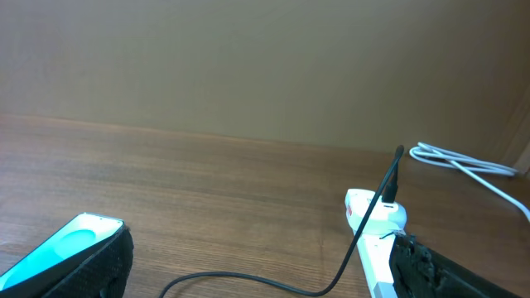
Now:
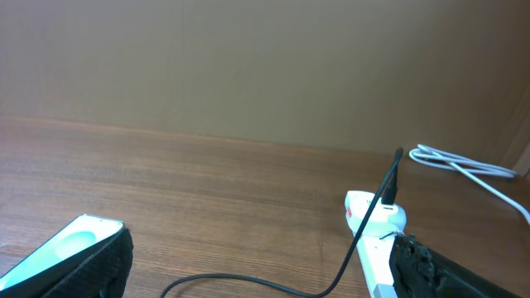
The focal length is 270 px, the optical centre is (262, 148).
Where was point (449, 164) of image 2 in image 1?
[449, 162]
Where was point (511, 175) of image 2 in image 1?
[511, 173]
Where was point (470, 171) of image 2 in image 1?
[471, 169]
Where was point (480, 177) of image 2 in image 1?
[481, 175]
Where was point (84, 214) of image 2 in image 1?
[84, 213]
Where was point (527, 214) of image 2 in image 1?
[527, 213]
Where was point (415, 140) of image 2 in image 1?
[415, 138]
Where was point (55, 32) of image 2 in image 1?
[55, 30]
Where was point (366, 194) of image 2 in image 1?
[366, 192]
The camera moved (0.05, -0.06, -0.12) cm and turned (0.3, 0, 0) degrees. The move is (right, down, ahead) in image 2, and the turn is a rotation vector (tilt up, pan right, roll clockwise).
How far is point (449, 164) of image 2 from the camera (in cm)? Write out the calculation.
Match in image 1: (449, 162)
Lens distortion: small
Corrected for the turn = (449, 162) rotated by (-0.3, 0, 0) degrees = (449, 163)
Parallax in y = 163 - 164 = -1 px, too small to triangulate
Estimated depth: about 58.7 cm
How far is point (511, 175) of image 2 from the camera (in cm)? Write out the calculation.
Match in image 1: (511, 173)
Lens distortion: small
Corrected for the turn = (511, 173) rotated by (-0.3, 0, 0) degrees = (511, 174)
Parallax in y = 174 - 175 = -1 px, too small to triangulate
Estimated depth: about 57.5 cm
